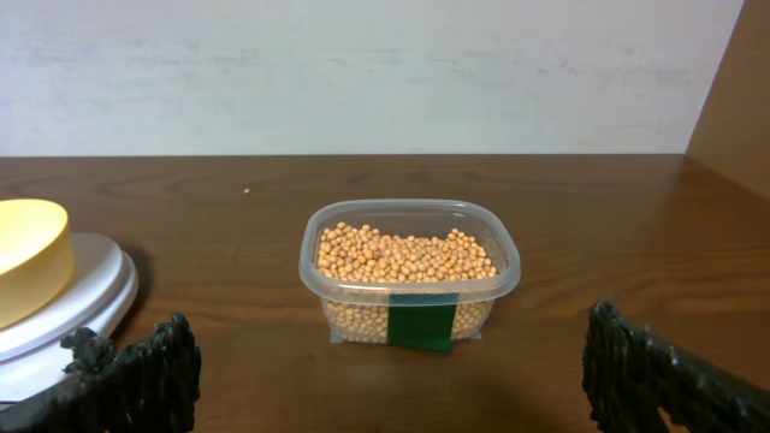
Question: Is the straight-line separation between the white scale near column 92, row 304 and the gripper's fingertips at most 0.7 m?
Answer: yes

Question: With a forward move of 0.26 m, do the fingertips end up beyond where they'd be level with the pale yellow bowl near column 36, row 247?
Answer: yes

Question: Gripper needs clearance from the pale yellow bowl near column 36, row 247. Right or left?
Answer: right

